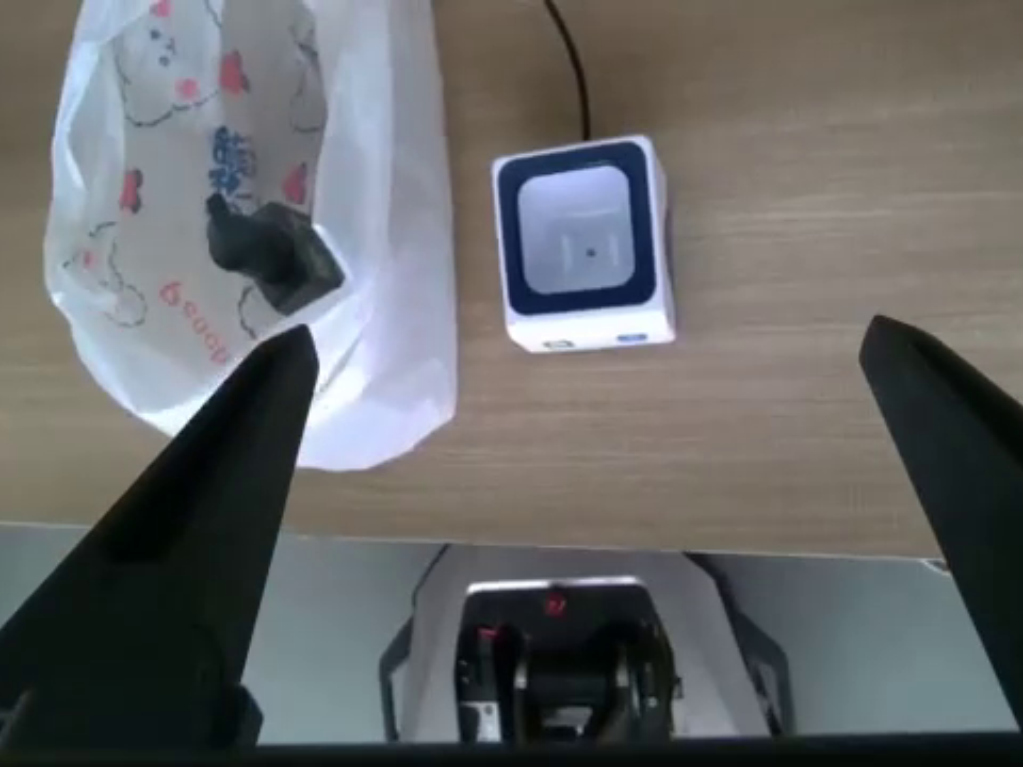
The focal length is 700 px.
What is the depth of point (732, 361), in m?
0.405
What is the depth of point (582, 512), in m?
0.422
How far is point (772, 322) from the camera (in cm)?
40.1
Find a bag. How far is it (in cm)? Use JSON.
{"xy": [261, 103], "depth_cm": 49.4}
